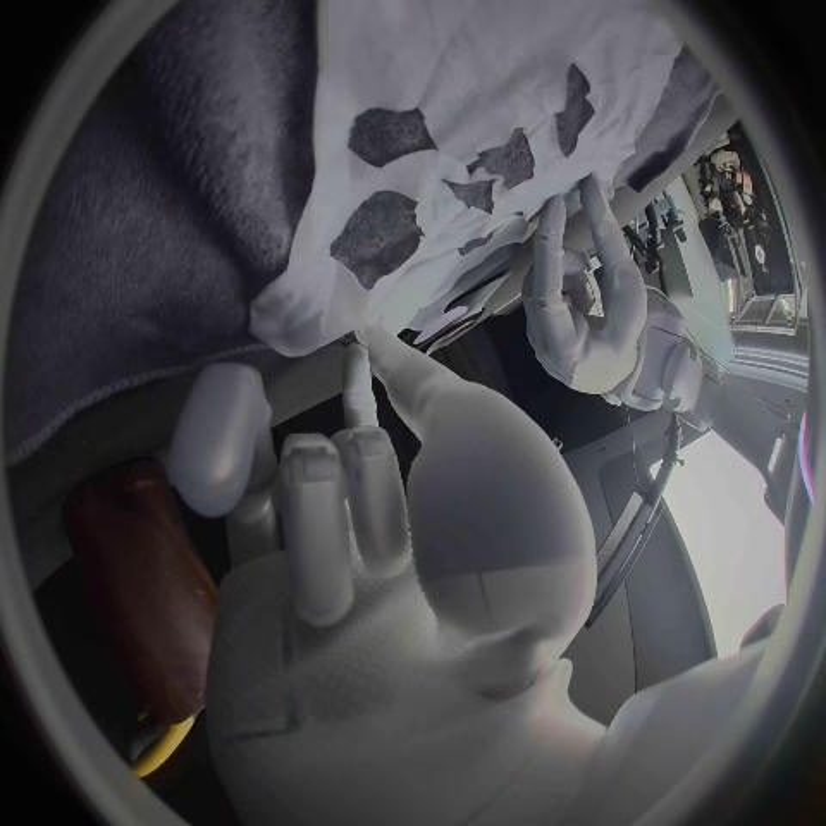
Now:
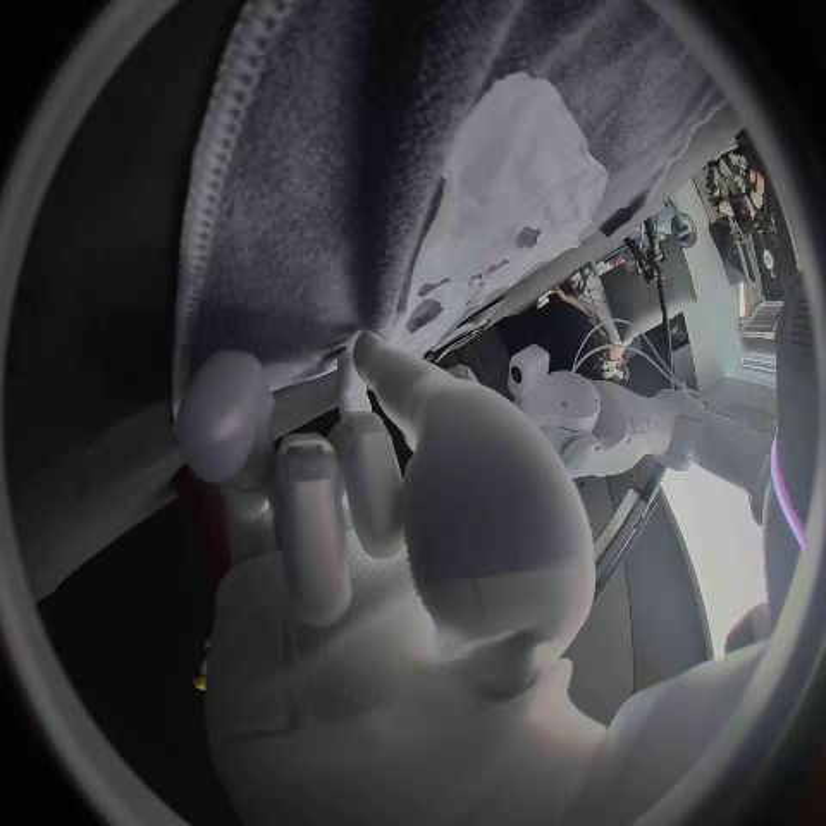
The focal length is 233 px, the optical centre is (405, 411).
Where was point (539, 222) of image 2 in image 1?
[595, 74]
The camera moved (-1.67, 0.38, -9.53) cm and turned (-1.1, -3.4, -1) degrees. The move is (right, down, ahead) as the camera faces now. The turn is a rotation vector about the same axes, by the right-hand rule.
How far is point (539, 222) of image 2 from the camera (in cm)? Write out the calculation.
In image 1: (595, 74)
Lens distortion: too large to triangulate
Estimated depth ≈ 11.9 cm
